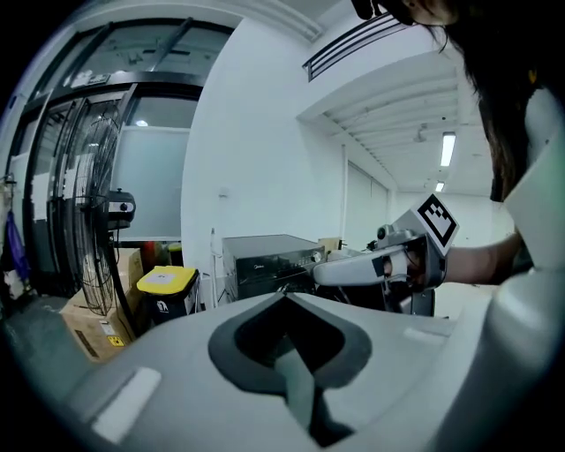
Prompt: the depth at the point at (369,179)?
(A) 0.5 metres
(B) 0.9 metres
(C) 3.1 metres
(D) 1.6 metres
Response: C

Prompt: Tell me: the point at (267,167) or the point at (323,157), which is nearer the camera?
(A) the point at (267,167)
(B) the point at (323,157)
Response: A

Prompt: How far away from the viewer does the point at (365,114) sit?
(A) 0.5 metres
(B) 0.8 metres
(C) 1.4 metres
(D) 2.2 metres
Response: C

